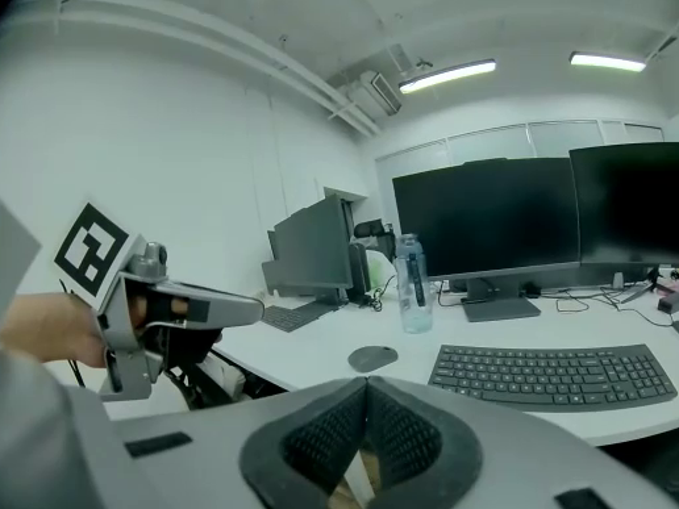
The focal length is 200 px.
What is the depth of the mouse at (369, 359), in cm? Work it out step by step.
True span ≈ 10.6 cm
Opposite edges: (348, 359), (396, 359)
Apparent span = 396 - 348 = 48 px
Distance = focal length * true span / apparent span = 200 * 10.6 / 48 = 44.2 cm
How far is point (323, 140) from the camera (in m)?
2.25
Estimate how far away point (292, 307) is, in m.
0.96
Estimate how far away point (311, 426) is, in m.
0.06
